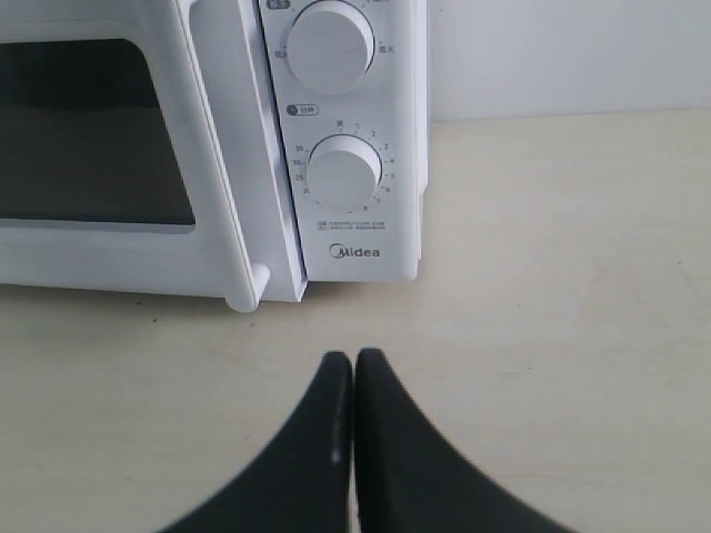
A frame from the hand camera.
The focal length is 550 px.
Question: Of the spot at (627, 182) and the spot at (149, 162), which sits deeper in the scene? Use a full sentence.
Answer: Of the two, the spot at (627, 182) and the spot at (149, 162), the farther is the spot at (627, 182).

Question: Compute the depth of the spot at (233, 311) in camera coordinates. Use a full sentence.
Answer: The picture puts the spot at (233, 311) at a depth of 16.1 inches.

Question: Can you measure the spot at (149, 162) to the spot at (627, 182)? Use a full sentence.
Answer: A straight line from the spot at (149, 162) to the spot at (627, 182) would be 16.4 inches long.

